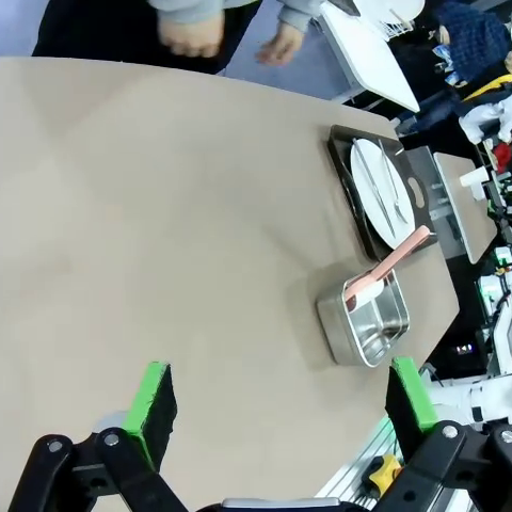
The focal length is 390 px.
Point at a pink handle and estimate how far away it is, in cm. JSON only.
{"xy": [412, 242], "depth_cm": 50.7}
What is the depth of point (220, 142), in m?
0.495
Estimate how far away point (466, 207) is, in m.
2.000
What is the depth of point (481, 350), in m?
2.413
